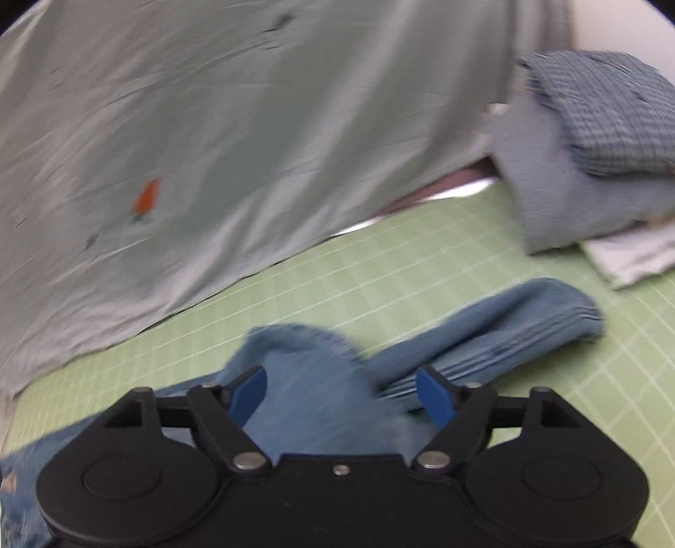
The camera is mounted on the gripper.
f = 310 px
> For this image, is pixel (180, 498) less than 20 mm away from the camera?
no
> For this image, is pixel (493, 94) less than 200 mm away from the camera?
no
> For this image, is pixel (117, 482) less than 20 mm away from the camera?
no
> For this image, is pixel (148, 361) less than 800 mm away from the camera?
yes
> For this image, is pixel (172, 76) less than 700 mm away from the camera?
yes
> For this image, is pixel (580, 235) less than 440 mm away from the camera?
yes
